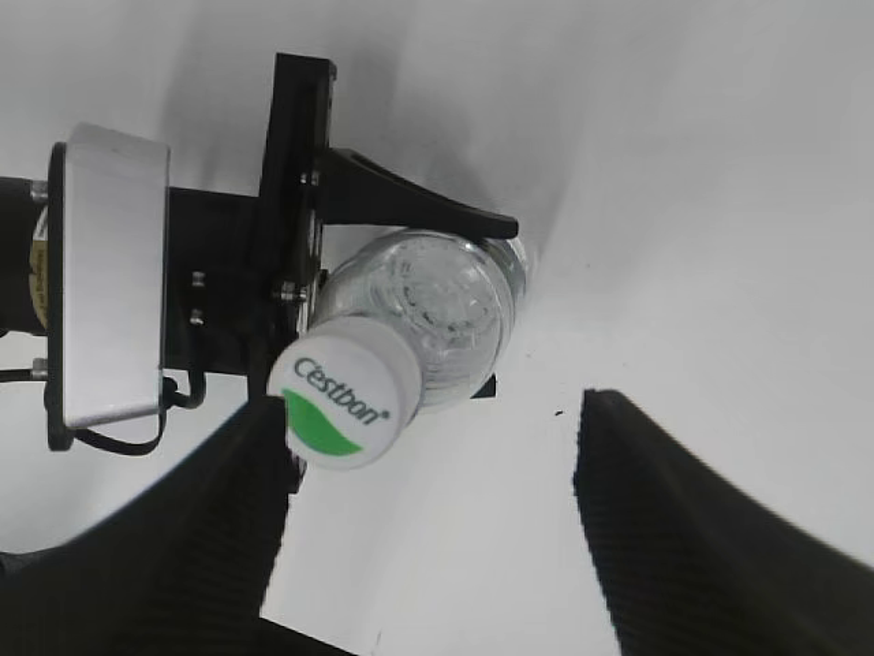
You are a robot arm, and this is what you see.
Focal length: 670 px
1. L/R offset to the bottle from the tips?
Left: 4 mm
2. Where do I need to move, side to side and up and down, to be pointing at the cap?
Left: 17 mm, up: 3 mm
